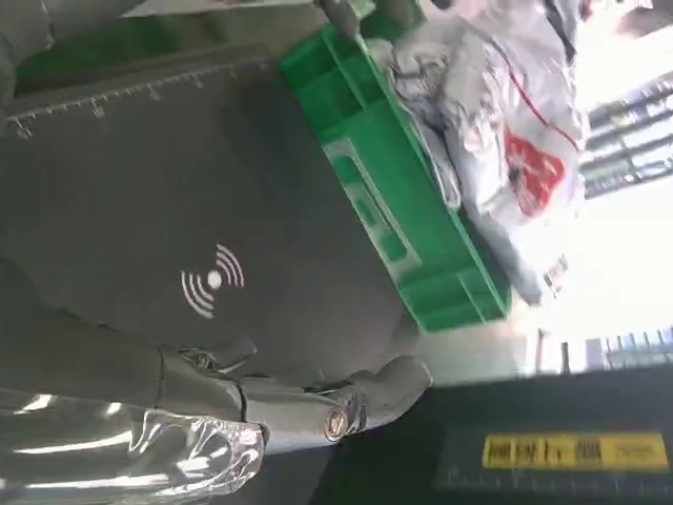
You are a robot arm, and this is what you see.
1. Along the viewing direction, how far away is point (199,95), in inches?
12.5
2. Less than 10 inches between the lens and point (97,290)?
yes
3. Is point (95,268) at a shallower depth than point (200,312)?
yes
4. Which one is more distant from the lens: point (547,435) or point (388,273)?
point (388,273)
5. What is the Euclidean distance between point (95,268) and point (200,312), in inches?
2.7
6. Checking: how far is point (501,452) from my camera right now, in inches?
10.7
